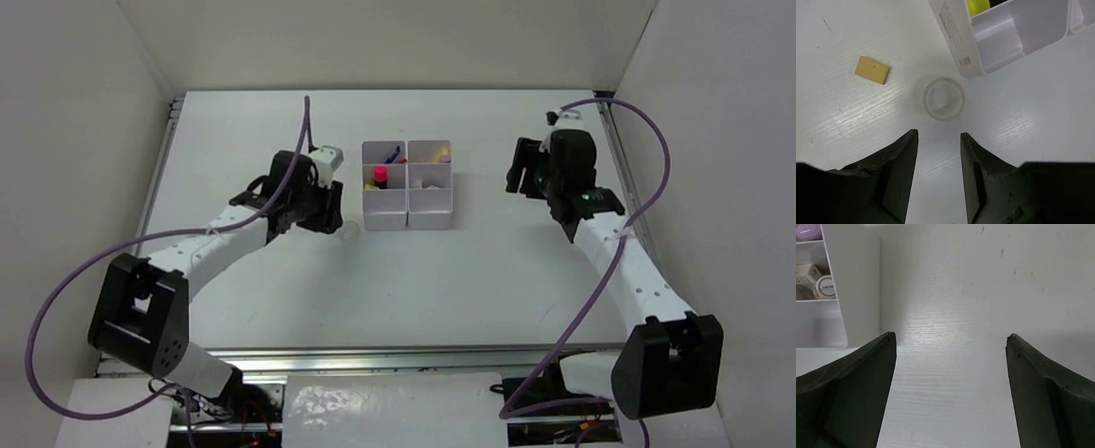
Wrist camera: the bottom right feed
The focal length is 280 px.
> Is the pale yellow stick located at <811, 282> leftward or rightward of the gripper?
left
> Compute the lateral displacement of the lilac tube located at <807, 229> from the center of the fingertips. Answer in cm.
left by 13
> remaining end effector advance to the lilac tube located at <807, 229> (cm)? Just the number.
12
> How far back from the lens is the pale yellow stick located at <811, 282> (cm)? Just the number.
32
